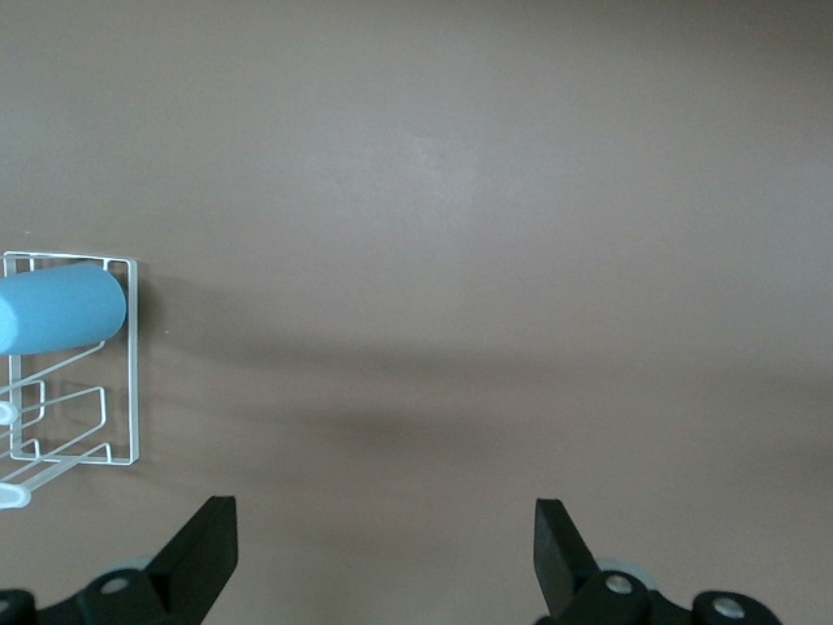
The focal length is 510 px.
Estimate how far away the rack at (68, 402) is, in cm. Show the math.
Real span ≈ 13.7 cm
Edge pixels: (8, 380), (137, 380)
Span in the image = 137 - 8 = 129 px
Distance from the camera = focal length · real span / span in the image = 510 · 13.7 / 129 = 54.2 cm
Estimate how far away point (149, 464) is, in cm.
57.1
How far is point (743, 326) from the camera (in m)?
0.55
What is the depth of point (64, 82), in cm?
51.5
